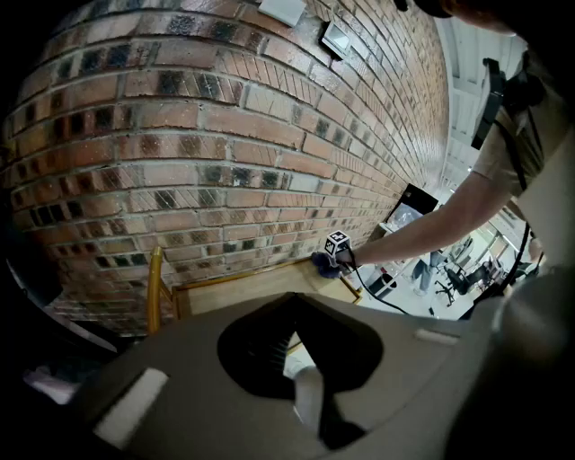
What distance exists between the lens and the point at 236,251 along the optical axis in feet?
1.52

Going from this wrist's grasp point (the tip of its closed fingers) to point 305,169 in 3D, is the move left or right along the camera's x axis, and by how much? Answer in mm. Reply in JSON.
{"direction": "right", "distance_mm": 35}

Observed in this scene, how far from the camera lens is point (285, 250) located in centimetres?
62.0

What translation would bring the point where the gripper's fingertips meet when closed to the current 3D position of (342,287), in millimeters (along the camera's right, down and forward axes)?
(219, 208, 438)

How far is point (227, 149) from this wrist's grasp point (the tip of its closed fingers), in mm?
305

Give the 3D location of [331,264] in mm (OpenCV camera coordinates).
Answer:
(176, 155, 558)

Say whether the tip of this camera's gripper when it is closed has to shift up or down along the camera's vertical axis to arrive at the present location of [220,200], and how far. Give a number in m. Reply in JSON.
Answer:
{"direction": "up", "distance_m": 0.124}

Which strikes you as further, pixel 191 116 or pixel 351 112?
pixel 351 112

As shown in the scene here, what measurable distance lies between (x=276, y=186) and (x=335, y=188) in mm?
273

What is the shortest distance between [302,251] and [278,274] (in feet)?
0.77

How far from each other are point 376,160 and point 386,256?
47.9 centimetres

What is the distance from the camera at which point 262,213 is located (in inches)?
16.54

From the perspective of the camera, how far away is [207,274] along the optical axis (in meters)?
0.45

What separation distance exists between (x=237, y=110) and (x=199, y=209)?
0.24 meters

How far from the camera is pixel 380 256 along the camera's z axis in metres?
0.39

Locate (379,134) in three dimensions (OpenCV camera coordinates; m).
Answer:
(0.382, -0.407, 0.455)

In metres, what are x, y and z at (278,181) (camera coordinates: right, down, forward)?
(-0.037, -0.134, 0.377)

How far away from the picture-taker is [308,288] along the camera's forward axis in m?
0.50

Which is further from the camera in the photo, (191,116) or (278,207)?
(278,207)

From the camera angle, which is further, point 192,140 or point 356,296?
point 356,296

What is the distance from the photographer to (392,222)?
1177 millimetres

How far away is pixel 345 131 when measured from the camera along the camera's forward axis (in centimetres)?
37.2

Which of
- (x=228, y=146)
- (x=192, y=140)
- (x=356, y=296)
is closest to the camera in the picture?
(x=192, y=140)

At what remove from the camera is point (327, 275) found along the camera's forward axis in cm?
57.3

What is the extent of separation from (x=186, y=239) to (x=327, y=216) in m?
0.56

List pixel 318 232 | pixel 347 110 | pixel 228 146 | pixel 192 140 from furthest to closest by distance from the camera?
pixel 318 232 > pixel 347 110 > pixel 228 146 > pixel 192 140

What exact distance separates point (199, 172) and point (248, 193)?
0.13 meters
